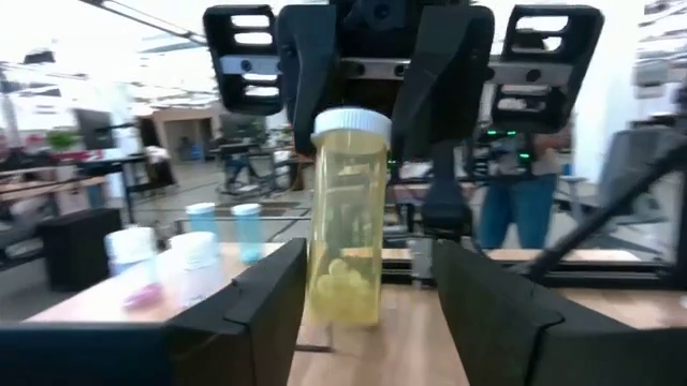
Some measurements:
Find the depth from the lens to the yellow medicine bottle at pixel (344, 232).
10 centimeters
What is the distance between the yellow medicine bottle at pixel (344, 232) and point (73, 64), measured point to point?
573 centimeters
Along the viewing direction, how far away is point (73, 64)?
436 centimeters
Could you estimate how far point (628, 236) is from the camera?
261 centimeters
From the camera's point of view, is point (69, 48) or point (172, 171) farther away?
point (172, 171)
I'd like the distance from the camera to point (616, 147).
226 centimeters
